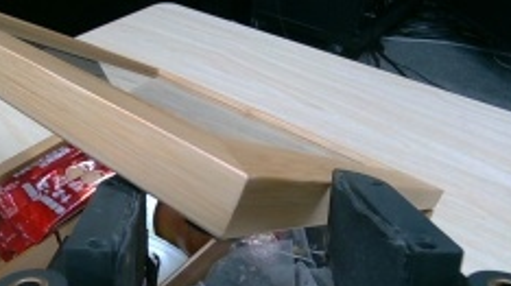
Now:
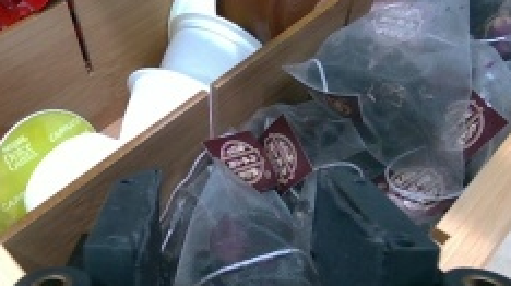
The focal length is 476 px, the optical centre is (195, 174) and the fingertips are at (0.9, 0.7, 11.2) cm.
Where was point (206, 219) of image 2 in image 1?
out of view
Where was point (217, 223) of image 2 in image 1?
out of view
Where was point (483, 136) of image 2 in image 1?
out of view
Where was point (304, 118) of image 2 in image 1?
out of view
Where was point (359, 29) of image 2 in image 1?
[236, 254]
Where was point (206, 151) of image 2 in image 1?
out of view
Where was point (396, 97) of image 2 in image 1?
out of view
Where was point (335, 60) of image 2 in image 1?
[218, 279]
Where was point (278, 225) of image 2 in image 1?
out of view
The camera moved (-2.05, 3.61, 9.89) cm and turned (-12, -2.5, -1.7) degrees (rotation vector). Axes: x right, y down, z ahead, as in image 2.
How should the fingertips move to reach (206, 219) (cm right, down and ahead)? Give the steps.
Match in image 1: out of view, so can't triangulate
Depth ≈ 12.2 cm
Right of the camera = (x − centre x) × depth / focal length = (206 − 195) × 12.2 / 476 = 0.3 cm
Down from the camera = (y − centre y) × depth / focal length = (219 − 174) × 12.2 / 476 = 1.2 cm
Offset = (right, down, depth) − fingertips = (0.3, 1.2, 12.2) − (0.9, 0.7, 11.2) = (-0.6, 0.5, 1.0) cm
Would the fingertips close on that exact spot? maybe
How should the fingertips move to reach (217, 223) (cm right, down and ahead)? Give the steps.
Match in image 1: out of view, so can't triangulate
Depth ≈ 12.0 cm
Right of the camera = (x − centre x) × depth / focal length = (217 − 195) × 12.0 / 476 = 0.6 cm
Down from the camera = (y − centre y) × depth / focal length = (223 − 174) × 12.0 / 476 = 1.2 cm
Offset = (right, down, depth) − fingertips = (0.6, 1.2, 12.0) − (0.9, 0.7, 11.2) = (-0.3, 0.5, 0.8) cm
Would the fingertips close on that exact spot? maybe
